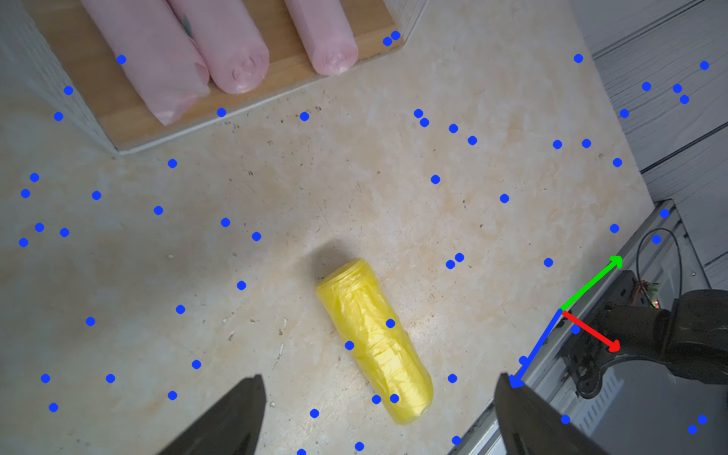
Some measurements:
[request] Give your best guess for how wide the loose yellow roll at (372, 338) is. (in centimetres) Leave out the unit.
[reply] 5.7
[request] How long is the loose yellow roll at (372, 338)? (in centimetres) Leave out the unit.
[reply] 15.6
